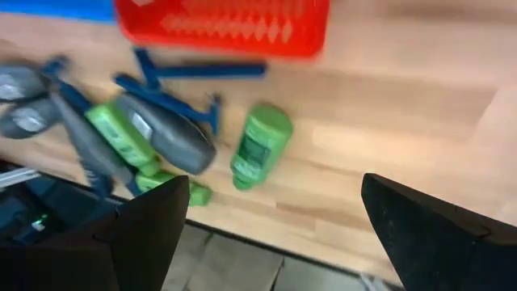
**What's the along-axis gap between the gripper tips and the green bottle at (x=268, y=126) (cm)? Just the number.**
10.0

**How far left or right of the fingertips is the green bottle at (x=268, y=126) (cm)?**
left by 0.3

